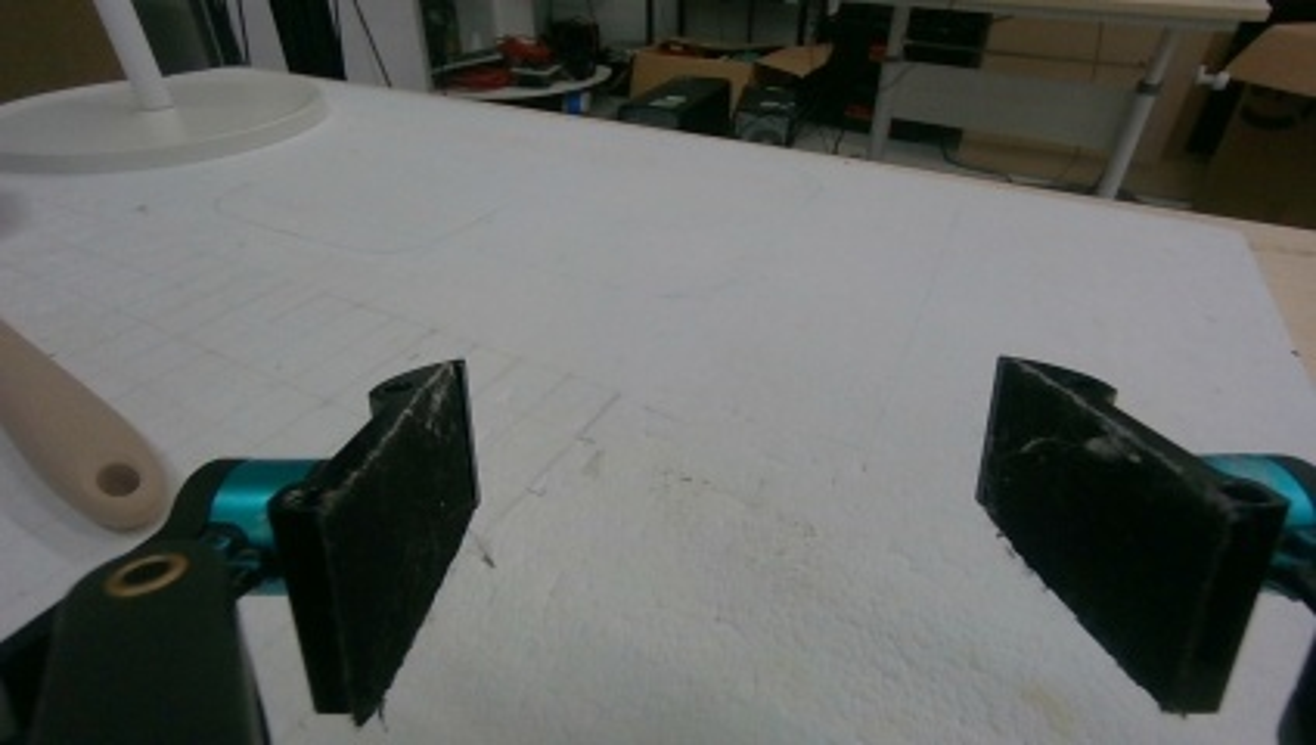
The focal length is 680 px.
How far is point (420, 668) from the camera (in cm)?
13.8
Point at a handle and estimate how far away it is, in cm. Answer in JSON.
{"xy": [79, 442], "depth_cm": 17.1}
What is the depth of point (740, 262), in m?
0.291
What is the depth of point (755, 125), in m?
1.678
